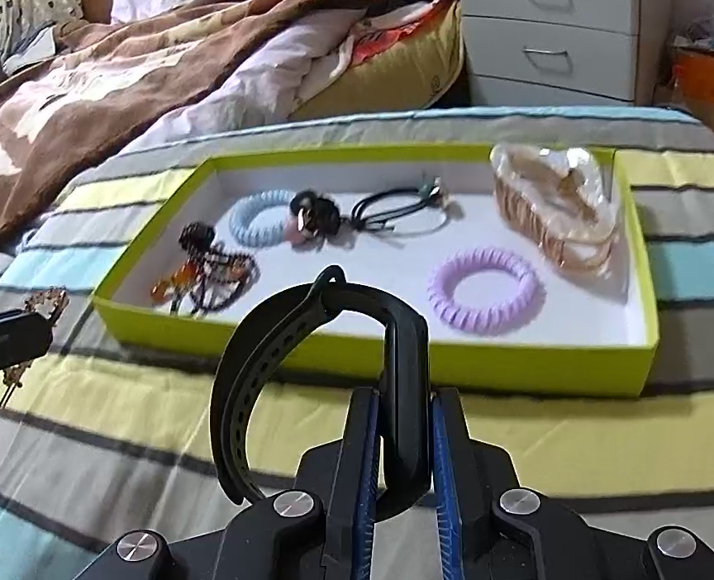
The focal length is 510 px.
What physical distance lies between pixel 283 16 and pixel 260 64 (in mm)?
163

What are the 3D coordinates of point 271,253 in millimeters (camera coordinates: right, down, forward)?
(-51, -22, 300)

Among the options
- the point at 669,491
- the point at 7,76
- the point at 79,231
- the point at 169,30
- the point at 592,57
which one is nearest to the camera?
the point at 669,491

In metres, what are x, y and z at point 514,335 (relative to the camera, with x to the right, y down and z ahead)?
(0.071, 0.021, 0.222)

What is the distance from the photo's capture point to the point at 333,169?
1.075 ft

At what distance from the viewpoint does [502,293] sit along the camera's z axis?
24.2cm

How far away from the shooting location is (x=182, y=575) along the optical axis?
0.218 ft

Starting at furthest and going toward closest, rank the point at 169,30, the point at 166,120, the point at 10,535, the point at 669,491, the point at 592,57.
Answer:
1. the point at 169,30
2. the point at 592,57
3. the point at 166,120
4. the point at 10,535
5. the point at 669,491

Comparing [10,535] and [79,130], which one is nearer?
[10,535]

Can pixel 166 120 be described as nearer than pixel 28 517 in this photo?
No

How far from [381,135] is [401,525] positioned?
0.301 metres

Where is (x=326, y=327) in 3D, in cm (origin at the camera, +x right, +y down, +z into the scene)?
(-1.5, 1.8, 24.7)

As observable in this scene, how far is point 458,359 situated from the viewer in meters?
0.193

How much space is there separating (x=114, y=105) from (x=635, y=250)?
834mm

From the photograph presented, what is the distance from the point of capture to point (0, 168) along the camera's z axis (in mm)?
740

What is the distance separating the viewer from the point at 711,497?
14.4 cm

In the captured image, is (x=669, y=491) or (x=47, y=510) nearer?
(x=669, y=491)

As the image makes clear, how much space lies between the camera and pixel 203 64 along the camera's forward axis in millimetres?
891

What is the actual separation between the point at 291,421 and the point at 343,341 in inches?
1.78

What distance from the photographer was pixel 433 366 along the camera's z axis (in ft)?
0.658

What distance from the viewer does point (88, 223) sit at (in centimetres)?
39.1

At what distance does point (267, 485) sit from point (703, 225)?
270 millimetres

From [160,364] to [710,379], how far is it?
26.6 cm
